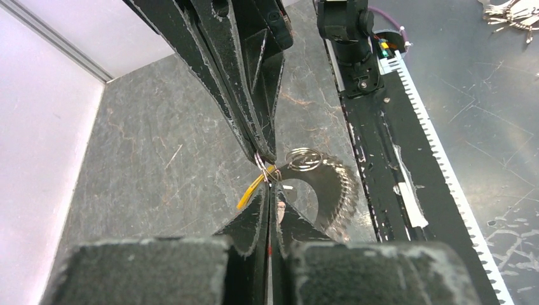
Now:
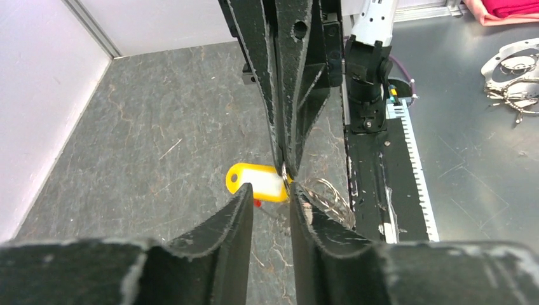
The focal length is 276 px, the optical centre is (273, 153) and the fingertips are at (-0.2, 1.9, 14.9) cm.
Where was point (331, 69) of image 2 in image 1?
[275, 32]
